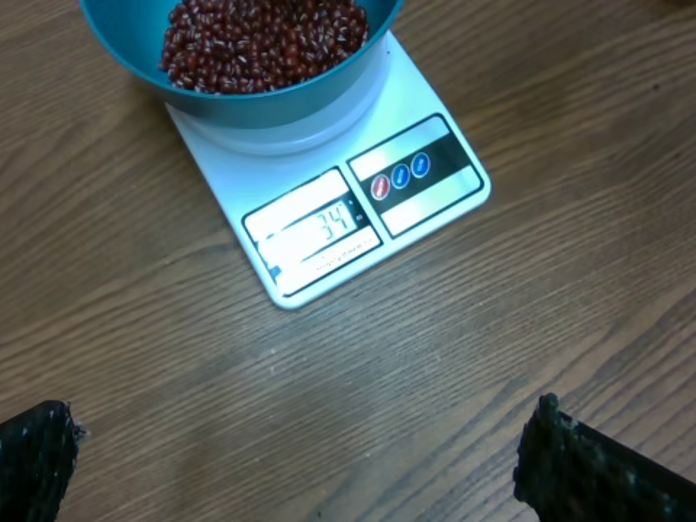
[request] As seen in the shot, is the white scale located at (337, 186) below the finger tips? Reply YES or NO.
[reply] NO
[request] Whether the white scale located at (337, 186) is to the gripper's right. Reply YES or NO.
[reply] YES
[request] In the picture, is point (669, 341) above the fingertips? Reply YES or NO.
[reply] YES
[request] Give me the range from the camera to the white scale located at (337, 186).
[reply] 11.2 inches
